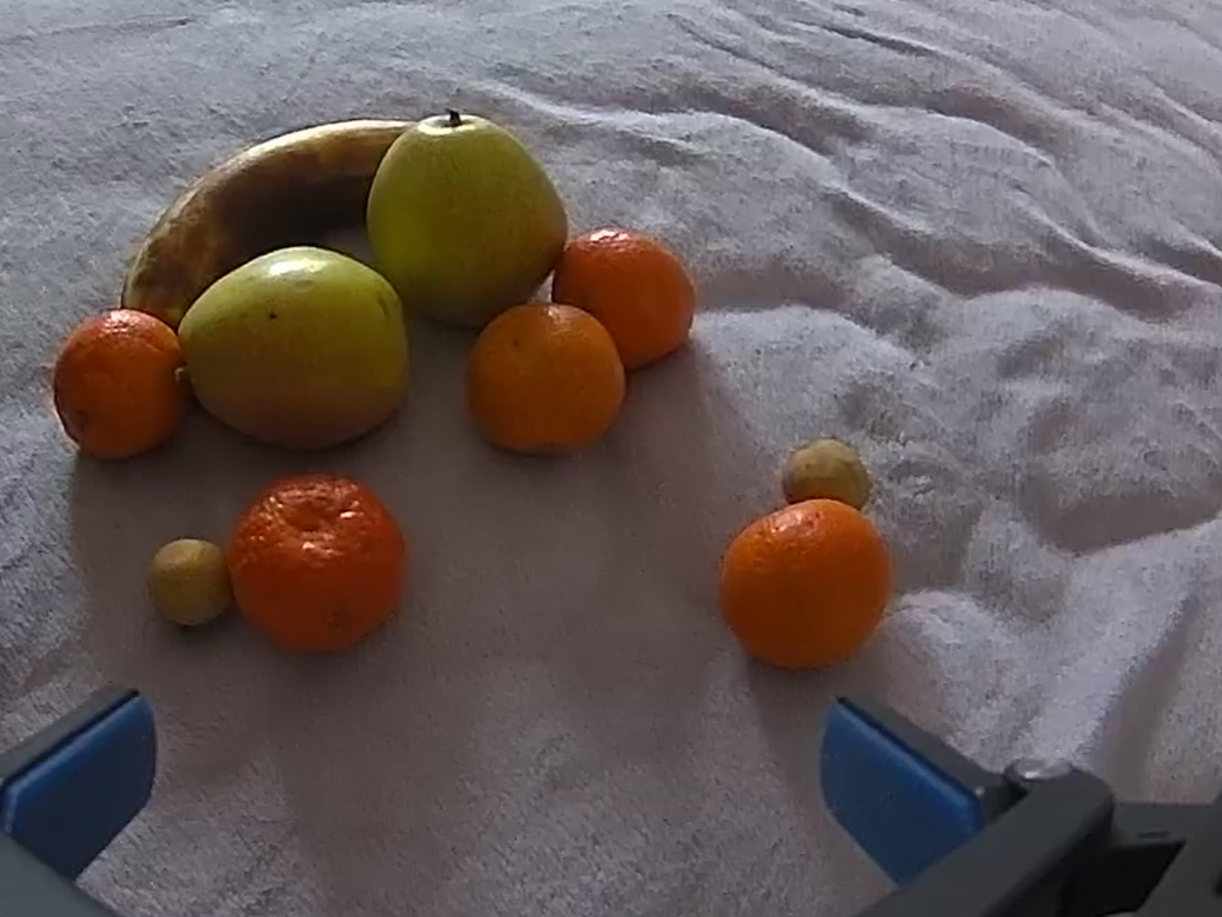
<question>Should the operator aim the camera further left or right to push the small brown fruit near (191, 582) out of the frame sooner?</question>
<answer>Right.</answer>
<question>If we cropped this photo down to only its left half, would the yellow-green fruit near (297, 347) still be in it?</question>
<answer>Yes.</answer>
